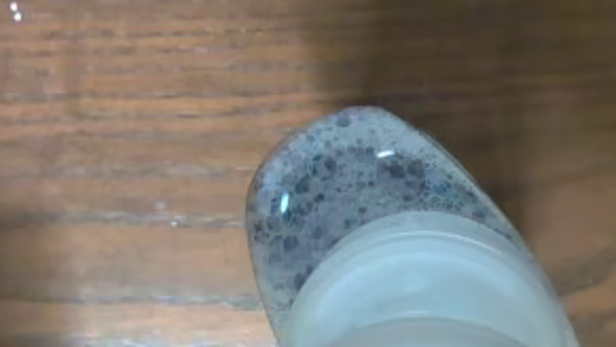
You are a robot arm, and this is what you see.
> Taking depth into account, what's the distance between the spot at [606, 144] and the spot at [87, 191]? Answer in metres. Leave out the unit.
0.171
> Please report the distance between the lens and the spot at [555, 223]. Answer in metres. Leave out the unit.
0.226
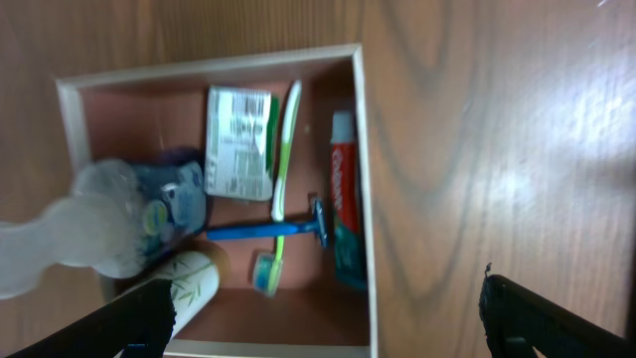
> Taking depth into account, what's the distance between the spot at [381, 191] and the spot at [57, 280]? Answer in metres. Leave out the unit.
0.364
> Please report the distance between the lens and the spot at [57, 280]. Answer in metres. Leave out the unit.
0.351
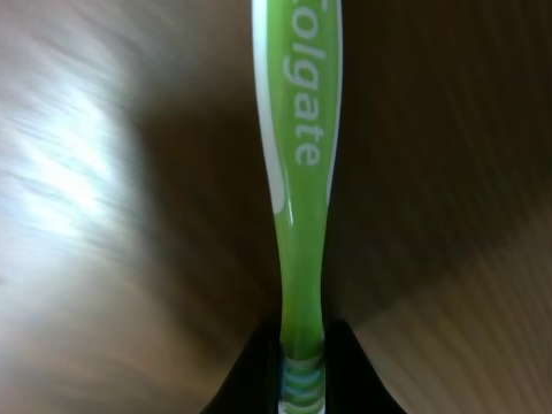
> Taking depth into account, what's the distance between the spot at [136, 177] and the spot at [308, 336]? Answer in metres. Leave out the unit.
0.047
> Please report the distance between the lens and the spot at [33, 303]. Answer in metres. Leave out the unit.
0.085
